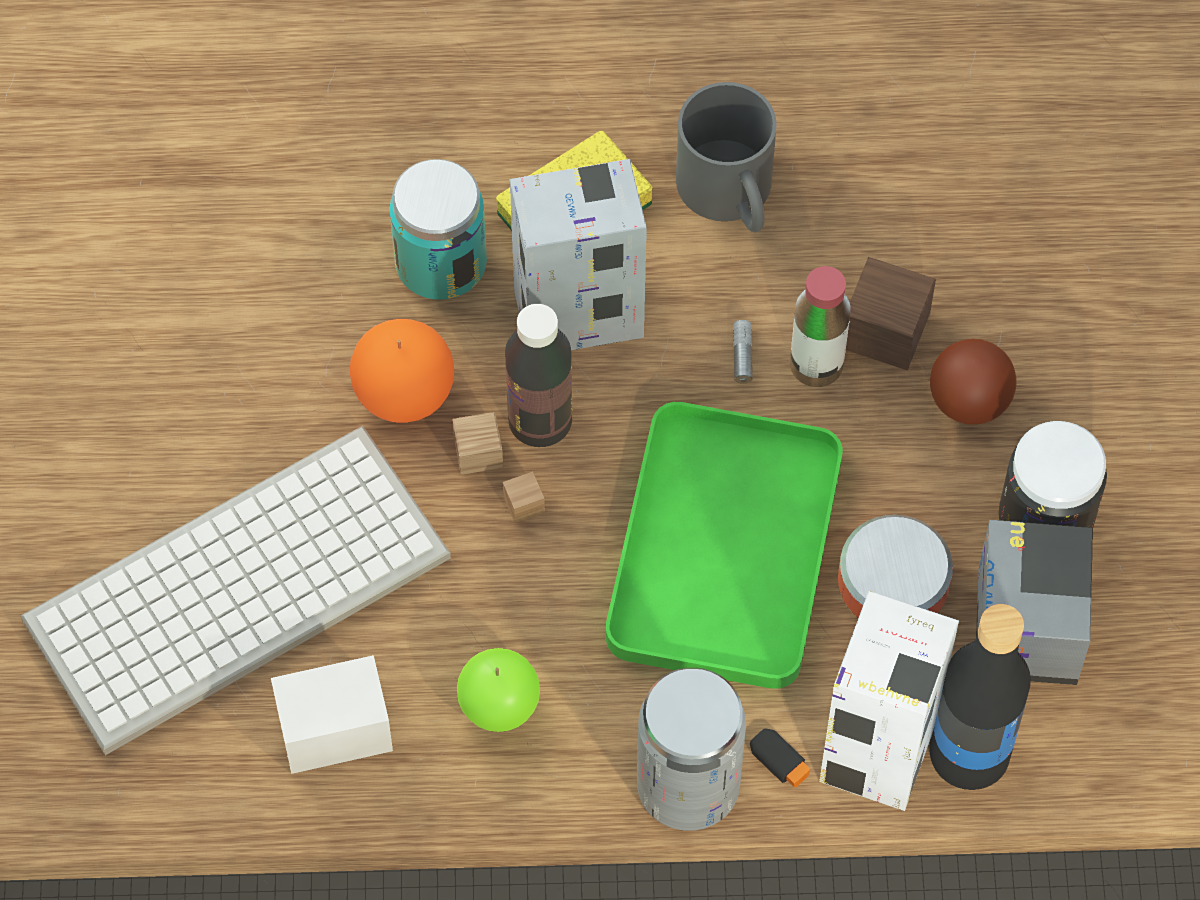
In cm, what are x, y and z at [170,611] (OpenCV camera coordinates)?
(-32.4, 12.2, 262.8)

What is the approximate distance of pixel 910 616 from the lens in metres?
2.445

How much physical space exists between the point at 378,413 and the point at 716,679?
38.3 centimetres

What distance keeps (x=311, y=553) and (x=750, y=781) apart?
0.376 meters

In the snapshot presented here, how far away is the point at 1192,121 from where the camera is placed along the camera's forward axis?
2.849m

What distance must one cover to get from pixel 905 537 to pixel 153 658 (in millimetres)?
573

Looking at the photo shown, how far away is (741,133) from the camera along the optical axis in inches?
111.09

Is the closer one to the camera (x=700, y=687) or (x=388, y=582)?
(x=700, y=687)

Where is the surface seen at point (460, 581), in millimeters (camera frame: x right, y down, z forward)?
(-106, 100, 2659)

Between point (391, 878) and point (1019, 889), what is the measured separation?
0.598 metres

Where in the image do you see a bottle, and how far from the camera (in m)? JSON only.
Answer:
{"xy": [538, 378], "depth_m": 2.614}

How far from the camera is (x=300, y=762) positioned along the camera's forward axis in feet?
8.438

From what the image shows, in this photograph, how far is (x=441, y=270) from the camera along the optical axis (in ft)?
8.939

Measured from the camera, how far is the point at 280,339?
2.755m

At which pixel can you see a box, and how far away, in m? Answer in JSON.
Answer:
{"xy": [582, 250], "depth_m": 2.616}

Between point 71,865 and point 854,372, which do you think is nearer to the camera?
point 71,865

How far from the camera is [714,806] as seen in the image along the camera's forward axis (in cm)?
252.8

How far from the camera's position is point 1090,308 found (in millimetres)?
2769
